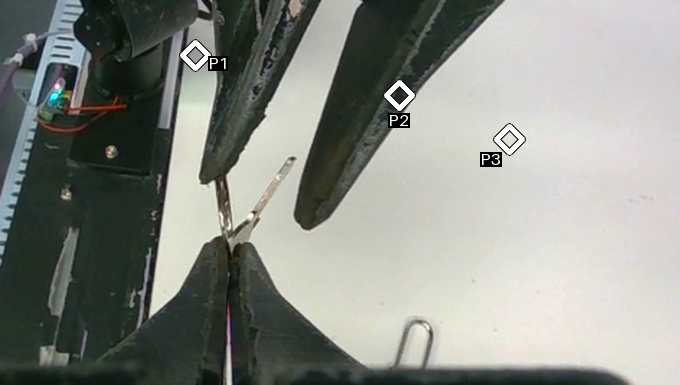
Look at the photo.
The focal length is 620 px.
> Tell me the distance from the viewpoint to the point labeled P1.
Around 23.4 inches
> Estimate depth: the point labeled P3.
Around 25.5 inches
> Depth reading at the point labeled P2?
Around 5.6 inches
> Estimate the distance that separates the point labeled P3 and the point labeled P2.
Around 20.8 inches
